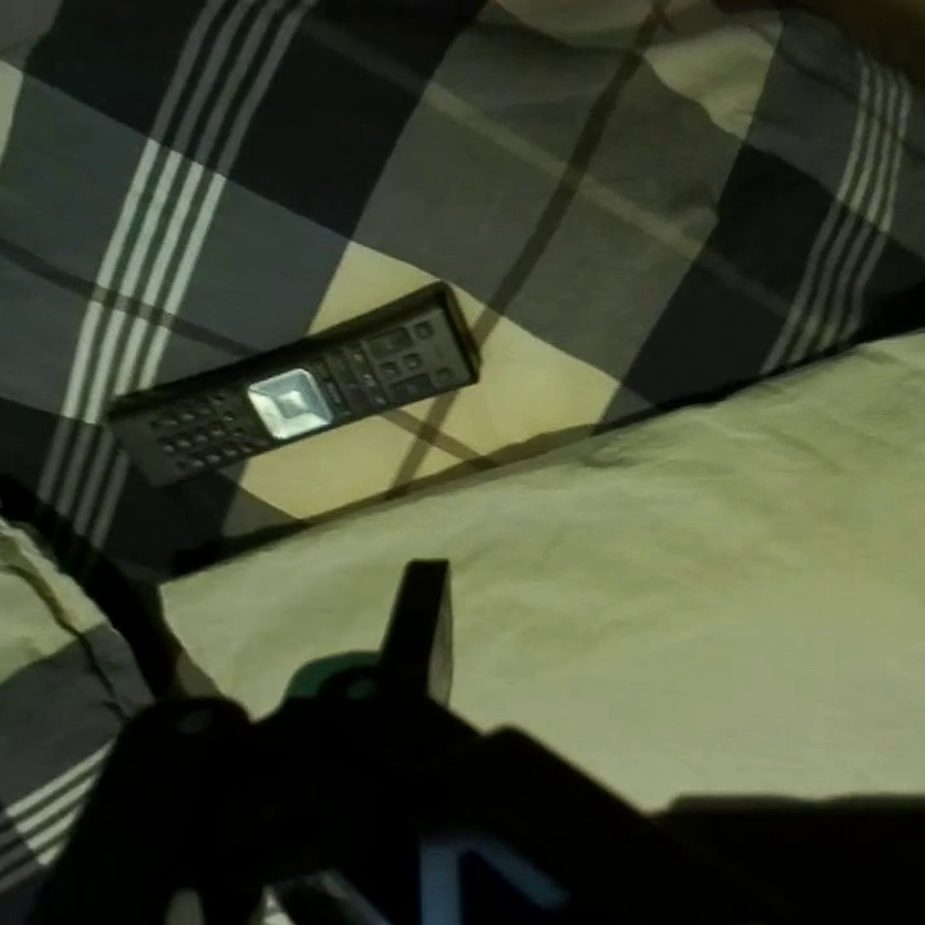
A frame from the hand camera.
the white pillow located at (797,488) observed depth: 46.9 cm
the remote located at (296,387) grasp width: 4.7 cm
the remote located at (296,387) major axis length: 18.9 cm
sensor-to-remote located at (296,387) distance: 47.0 cm
